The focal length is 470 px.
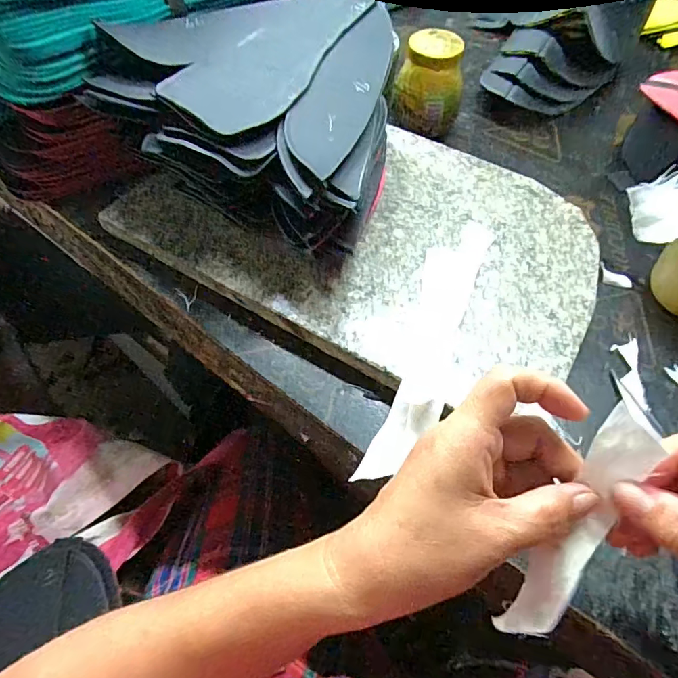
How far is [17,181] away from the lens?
44.7 cm

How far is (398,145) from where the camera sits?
491 mm

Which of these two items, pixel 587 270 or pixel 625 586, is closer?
pixel 625 586

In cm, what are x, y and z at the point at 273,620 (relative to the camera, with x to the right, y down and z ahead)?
(-3.0, 12.8, 21.4)

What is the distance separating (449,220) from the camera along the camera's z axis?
0.427m

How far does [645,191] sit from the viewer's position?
0.391 metres

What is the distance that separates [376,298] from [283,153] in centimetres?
12.9

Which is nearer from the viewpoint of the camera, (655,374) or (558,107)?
(655,374)

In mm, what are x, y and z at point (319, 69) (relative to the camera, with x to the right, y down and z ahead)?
(-16, -221, 387)

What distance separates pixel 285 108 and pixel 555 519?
1.071ft

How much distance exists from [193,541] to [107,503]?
102mm

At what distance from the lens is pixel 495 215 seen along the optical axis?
43.4 cm

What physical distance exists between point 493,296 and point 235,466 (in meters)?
0.353

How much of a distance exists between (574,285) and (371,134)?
20.7 centimetres

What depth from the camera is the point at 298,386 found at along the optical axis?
354mm

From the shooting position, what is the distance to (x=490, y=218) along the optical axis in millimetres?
430

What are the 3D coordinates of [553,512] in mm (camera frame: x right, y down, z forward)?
(92, 75, 203)

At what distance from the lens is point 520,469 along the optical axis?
0.758 feet

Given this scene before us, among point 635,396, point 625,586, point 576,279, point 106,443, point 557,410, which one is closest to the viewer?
point 557,410

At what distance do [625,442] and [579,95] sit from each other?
52.5cm

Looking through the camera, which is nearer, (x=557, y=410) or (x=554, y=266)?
(x=557, y=410)

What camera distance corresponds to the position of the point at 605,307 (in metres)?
0.402

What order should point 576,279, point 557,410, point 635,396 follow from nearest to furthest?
1. point 557,410
2. point 635,396
3. point 576,279
